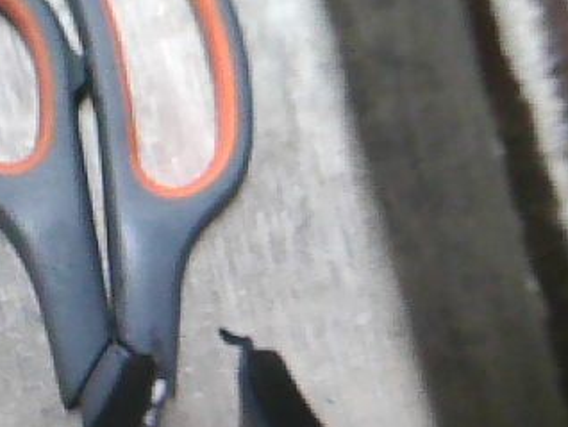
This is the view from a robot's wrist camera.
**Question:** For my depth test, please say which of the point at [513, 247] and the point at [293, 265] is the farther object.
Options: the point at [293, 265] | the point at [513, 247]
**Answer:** the point at [293, 265]

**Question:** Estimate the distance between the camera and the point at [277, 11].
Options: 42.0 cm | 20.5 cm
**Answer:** 20.5 cm

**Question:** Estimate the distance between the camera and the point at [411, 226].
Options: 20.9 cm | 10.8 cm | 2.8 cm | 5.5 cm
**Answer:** 20.9 cm

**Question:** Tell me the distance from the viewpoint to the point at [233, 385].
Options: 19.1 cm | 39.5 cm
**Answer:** 19.1 cm

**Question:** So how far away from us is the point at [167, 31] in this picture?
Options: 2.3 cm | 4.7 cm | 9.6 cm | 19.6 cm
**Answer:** 19.6 cm

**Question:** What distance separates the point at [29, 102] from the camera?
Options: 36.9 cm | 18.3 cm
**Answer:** 18.3 cm

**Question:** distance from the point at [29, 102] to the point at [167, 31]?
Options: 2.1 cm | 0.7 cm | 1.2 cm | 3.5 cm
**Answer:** 3.5 cm

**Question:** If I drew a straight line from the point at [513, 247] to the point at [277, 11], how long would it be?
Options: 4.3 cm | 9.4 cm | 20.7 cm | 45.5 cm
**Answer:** 9.4 cm

